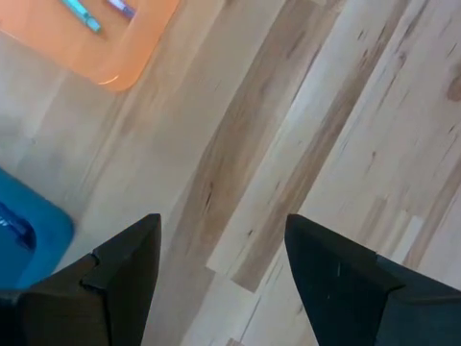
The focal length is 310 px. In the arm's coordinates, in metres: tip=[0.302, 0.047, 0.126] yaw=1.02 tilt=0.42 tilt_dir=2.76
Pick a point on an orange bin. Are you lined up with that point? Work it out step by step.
Orange bin: at (106, 56)
Going straight down, the gripper lands at: (228, 211)
Gap right in the picture ≈ -0.101 m
Gap up in the picture ≈ 0.129 m
Picture right, in the arm's axes = (cos(yaw), sin(yaw)) = (cos(1.02), sin(1.02)) = (0.523, 0.852)
Picture up, in the arm's axes = (-sin(yaw), cos(yaw)) = (-0.852, 0.523)
Move = gap right × picture right + gap up × picture up = -0.101 × (0.523, 0.852) + 0.129 × (-0.852, 0.523) = (-0.163, -0.019) m
Target = tip + move = (0.302, 0.047) + (-0.163, -0.019) = (0.139, 0.028) m
Distance to move = √((-0.163)² + (-0.019)²) = 0.164 m
Lined up (within 0.02 m)? 0.164 ≥ 0.02, so no
